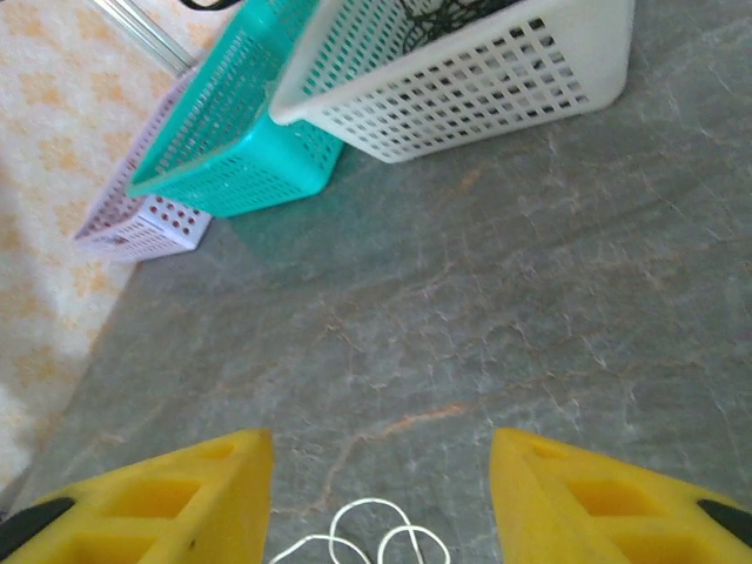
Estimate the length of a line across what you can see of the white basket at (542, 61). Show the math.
Real size ≈ 24.4 cm
Edges: (282, 81), (624, 81)
Apparent size = 624 - 282 = 342 px
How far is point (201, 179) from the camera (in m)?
0.444
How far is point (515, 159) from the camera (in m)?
0.317
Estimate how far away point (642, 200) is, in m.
0.244
